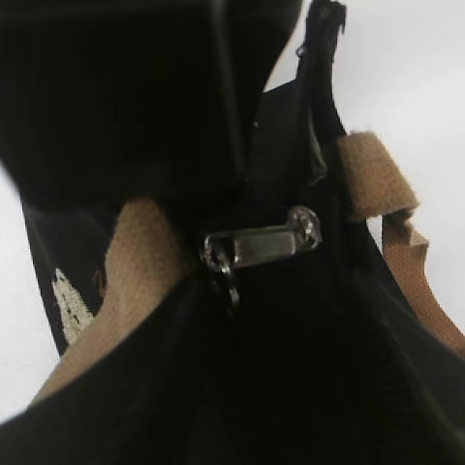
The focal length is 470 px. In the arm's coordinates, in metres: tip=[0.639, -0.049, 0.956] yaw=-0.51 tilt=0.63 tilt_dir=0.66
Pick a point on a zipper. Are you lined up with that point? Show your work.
Zipper: at (260, 242)
Where the gripper would land if it went straight down: (277, 314)
Offset right in the image ≈ -0.009 m
Offset up in the image ≈ 0.017 m
Image right, in the arm's axes = (cos(yaw), sin(yaw)) = (cos(-0.51), sin(-0.51)) = (0.873, -0.488)
Image up, in the arm's axes = (-sin(yaw), cos(yaw)) = (0.488, 0.873)
Move = offset right · image right + offset up · image up = -0.009 · (0.873, -0.488) + 0.017 · (0.488, 0.873) = (0.000, 0.019) m
New position = tip + move = (0.639, -0.049) + (0.000, 0.019) = (0.639, -0.030) m
Distance to move = √(0.000² + 0.019²) = 0.019 m
Lined up (within 0.02 m)? 0.019 < 0.02, so yes
